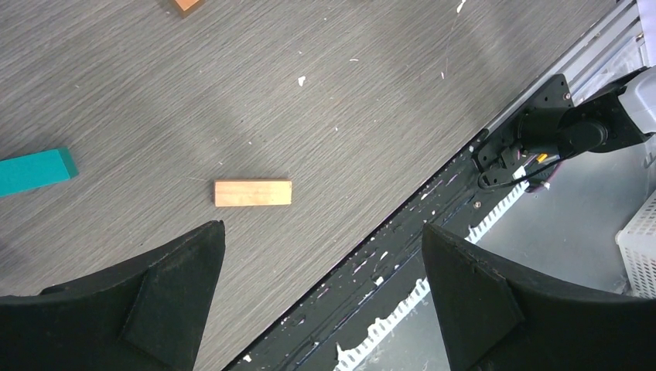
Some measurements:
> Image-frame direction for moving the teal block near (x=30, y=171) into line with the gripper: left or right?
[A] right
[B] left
A
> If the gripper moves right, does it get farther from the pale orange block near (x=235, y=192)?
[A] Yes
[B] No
A
